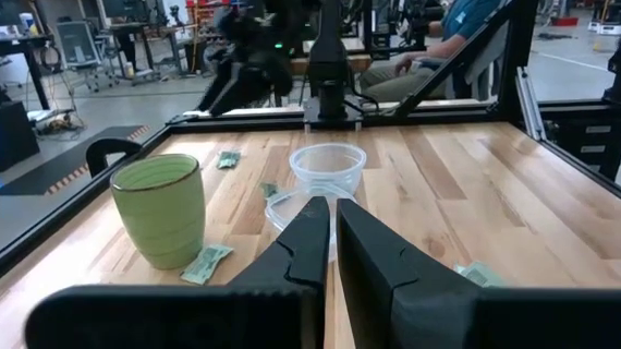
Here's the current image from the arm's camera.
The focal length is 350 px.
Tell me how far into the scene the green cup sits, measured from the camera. about 35.1 centimeters
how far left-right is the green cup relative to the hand 16.0 centimeters left
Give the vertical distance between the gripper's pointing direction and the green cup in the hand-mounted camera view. 12.4 centimeters down
